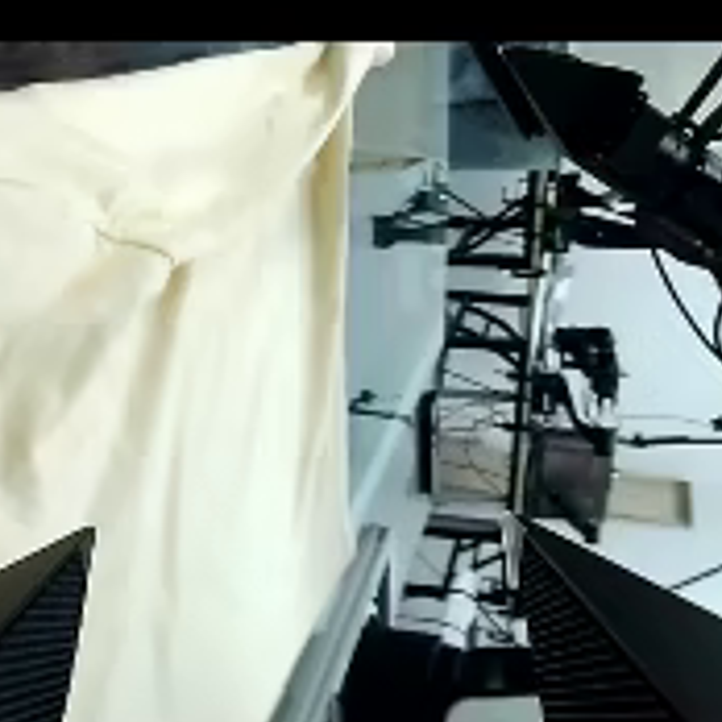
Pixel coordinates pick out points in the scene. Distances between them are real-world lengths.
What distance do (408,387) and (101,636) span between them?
68.6 centimetres

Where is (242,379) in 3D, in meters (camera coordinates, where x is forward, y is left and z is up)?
(0.587, 0.070, -0.011)

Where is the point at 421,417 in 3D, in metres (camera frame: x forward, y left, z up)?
(1.237, -0.074, -0.069)

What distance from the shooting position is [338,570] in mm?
845

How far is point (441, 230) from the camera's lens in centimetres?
121.1

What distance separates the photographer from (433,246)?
117.4 centimetres

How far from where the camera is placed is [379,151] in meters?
0.906

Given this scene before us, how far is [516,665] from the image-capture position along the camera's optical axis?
2.696ft

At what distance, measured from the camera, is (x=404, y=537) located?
119.6 cm

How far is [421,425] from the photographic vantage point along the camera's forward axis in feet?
4.082

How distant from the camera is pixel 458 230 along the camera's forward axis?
2.880m

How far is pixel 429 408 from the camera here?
4.088 feet

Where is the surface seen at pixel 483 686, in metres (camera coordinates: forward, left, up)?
(0.799, -0.099, -0.263)
